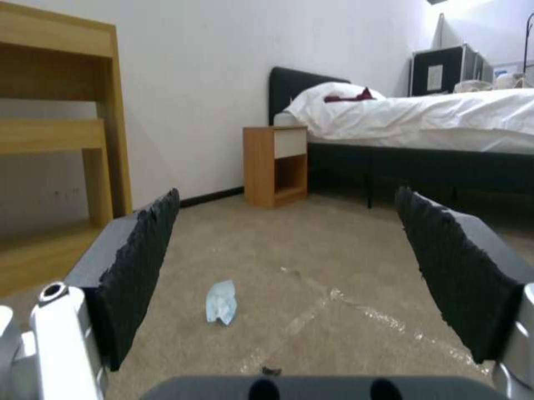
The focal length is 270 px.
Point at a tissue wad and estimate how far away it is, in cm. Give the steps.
Location: (222, 302)
Opposite edges: (205, 302), (236, 302)
Size in the image = 236 - 205 = 31 px
True size ≈ 10.3 cm
Depth = focal length × true size / size in the image = 270 × 10.3 / 31 = 89.7 cm
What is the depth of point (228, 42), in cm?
214.6
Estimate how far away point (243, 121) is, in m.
2.338
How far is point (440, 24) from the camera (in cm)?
523.0
